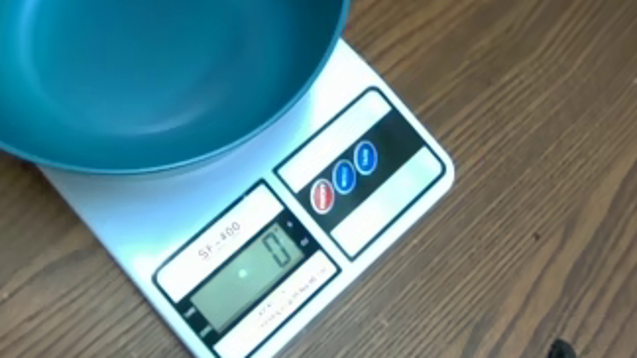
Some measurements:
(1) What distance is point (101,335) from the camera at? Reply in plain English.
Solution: I'd say 0.281 metres.
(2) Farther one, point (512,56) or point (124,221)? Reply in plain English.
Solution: I think point (512,56).
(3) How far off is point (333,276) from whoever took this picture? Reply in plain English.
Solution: About 0.294 metres from the camera.
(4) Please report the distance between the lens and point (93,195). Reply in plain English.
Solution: 0.281 metres.
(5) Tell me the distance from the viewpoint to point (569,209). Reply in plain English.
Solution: The depth is 0.341 metres.
